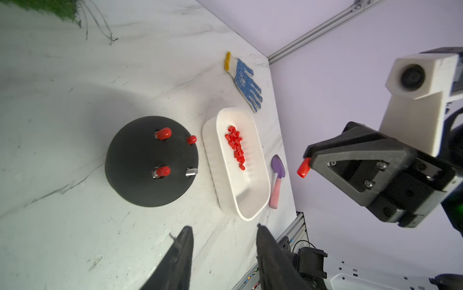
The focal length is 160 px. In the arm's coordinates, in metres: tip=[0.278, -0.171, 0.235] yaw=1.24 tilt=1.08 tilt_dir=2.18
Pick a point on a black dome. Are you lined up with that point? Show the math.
Black dome: at (135, 163)
Going straight down, the gripper lands at: (115, 216)
Error right in the image: about -0.017 m, after correcting for the viewing angle (in raw pixels, the point is right of the landing spot)
Error up in the image: about 0.056 m
Image right, in the arm's axes = (cos(yaw), sin(yaw)) = (cos(1.24), sin(1.24)) = (0.325, 0.946)
Image up, in the arm's axes = (-sin(yaw), cos(yaw)) = (-0.946, 0.325)
Move = error right * image right + error up * image up = -0.017 * (0.325, 0.946) + 0.056 * (-0.946, 0.325) = (-0.059, 0.002) m
Goal = tip + move = (0.278, -0.171) + (-0.059, 0.002) = (0.219, -0.169) m
Distance to move = sqrt((-0.059)^2 + 0.002^2) = 0.059 m
Lined up (within 0.02 m)? 0.059 >= 0.02, so no
